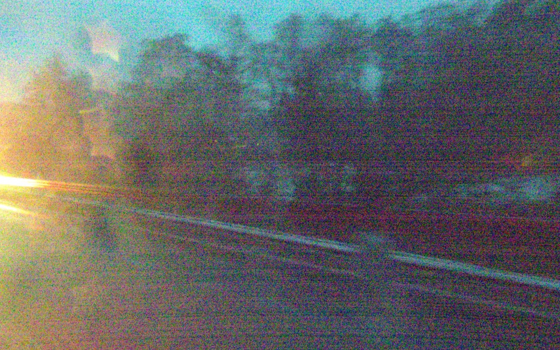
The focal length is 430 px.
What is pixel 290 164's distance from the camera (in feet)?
150

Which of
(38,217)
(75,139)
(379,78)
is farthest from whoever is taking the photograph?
(75,139)

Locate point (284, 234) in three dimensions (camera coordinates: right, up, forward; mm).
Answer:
(434, -4783, 35408)

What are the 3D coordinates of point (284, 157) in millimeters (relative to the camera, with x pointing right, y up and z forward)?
(545, 1756, 44674)

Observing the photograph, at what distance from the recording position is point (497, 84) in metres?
35.3

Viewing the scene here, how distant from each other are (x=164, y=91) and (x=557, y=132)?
42.3 m

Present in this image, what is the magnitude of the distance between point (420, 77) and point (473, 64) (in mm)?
5368

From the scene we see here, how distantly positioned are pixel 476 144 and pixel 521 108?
17.1 feet

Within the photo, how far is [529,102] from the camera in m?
33.1

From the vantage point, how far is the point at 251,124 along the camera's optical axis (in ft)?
154

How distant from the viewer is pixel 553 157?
3501 cm

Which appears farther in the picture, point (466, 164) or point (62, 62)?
point (62, 62)

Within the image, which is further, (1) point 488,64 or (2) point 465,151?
(2) point 465,151

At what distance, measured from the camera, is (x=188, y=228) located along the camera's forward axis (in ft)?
76.5

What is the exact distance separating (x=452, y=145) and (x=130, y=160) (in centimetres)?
4491

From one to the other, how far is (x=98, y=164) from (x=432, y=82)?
57.2 meters

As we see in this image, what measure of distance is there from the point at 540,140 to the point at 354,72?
75.3ft

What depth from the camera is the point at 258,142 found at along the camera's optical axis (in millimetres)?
59593

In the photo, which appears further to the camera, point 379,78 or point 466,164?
point 379,78

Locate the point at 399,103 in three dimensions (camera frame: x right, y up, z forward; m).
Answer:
(14.14, 8.15, 49.50)

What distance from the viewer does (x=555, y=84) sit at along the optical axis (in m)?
37.3

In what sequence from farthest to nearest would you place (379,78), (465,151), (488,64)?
(379,78) > (465,151) > (488,64)

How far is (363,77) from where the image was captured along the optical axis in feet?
143
